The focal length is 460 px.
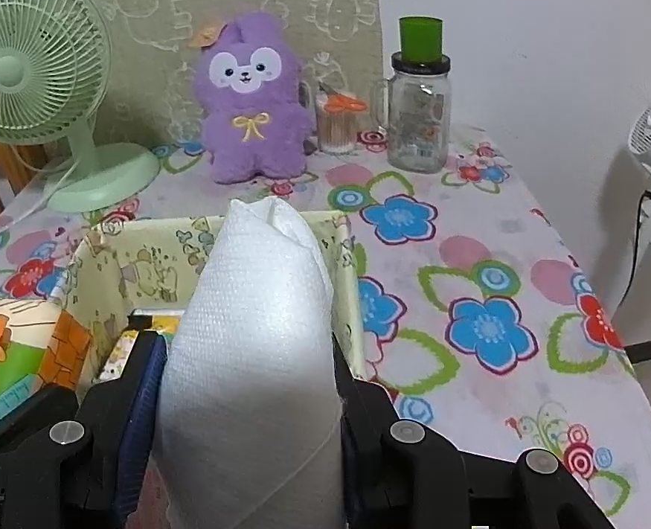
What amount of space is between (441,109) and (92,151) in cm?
45.1

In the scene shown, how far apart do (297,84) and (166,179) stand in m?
0.213

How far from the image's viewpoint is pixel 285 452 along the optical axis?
0.077 m

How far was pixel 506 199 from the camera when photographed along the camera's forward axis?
19.97 inches

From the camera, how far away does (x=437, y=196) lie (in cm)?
51.7

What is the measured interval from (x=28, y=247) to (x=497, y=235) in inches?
20.88

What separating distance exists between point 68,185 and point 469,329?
51.5cm

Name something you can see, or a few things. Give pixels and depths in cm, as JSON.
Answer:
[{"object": "white paper towel roll", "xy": [258, 390], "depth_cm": 8.0}]

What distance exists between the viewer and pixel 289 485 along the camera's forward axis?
0.248 feet

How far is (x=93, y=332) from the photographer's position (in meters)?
0.297

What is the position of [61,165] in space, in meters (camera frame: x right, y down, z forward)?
(-0.384, -0.144, 0.581)

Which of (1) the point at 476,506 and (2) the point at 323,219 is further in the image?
(2) the point at 323,219

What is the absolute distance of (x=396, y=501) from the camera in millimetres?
72

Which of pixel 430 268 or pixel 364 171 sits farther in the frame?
pixel 364 171

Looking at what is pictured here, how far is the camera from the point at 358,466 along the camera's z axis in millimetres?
78

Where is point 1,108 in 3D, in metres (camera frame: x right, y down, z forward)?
(-0.342, -0.166, 0.380)

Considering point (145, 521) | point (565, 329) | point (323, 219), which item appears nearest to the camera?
point (145, 521)

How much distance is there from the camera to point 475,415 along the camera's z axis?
11.82 inches
